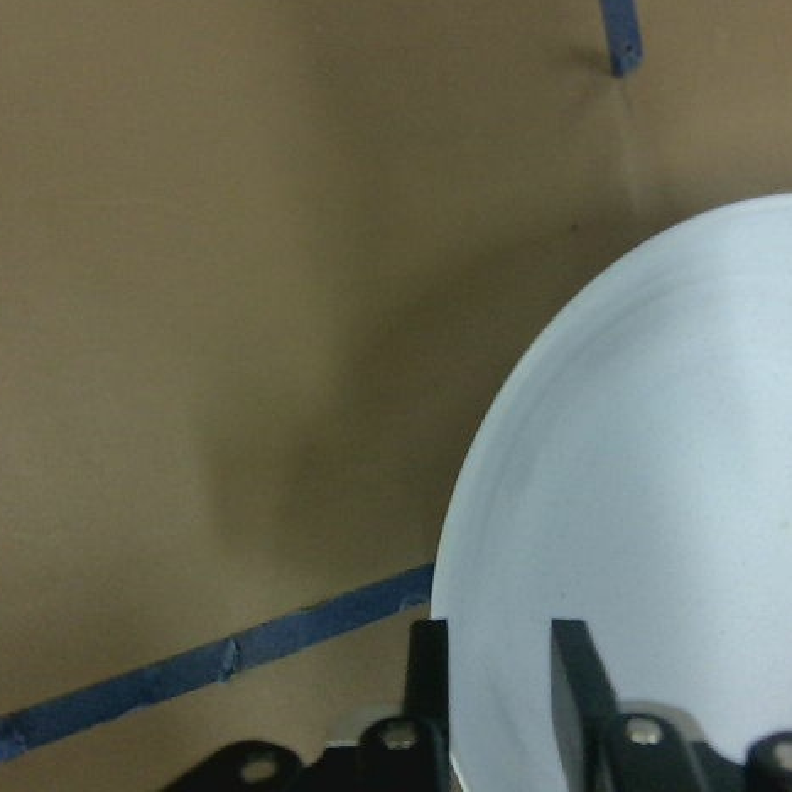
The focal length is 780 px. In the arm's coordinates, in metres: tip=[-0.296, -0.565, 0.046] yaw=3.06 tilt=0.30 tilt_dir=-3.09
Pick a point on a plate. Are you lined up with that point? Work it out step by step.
Plate: at (716, 470)
Going straight down, the gripper lands at: (450, 614)
Error right in the image ≈ 0.081 m
Error up in the image ≈ 0.030 m
Image right, in the arm's axes = (cos(yaw), sin(yaw)) = (cos(3.06), sin(3.06)) = (-0.997, 0.082)
Image up, in the arm's axes = (-sin(yaw), cos(yaw)) = (-0.082, -0.997)
Move = error right × image right + error up × image up = 0.081 × (-0.997, 0.082) + 0.030 × (-0.082, -0.997) = (-0.083, -0.023) m
Target = tip + move = (-0.296, -0.565) + (-0.083, -0.023) = (-0.379, -0.588) m
Length of the move = √((-0.083)² + (-0.023)²) = 0.086 m
Lined up (within 0.02 m)? 0.086 ≥ 0.02, so no
